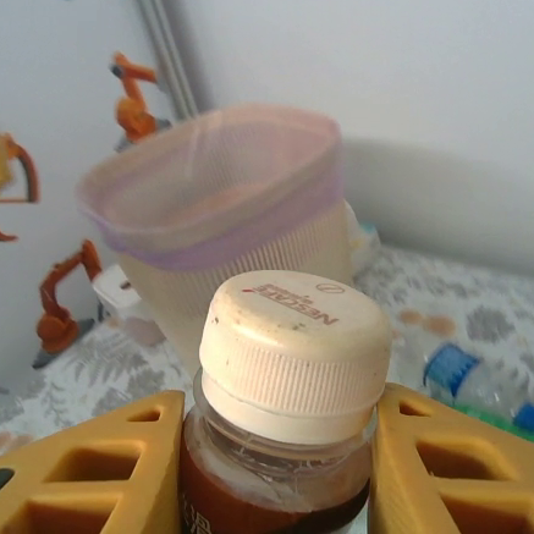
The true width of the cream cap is 3.1 centimetres.
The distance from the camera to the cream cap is 7.0 centimetres.
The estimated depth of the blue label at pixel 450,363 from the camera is 50.3 centimetres.
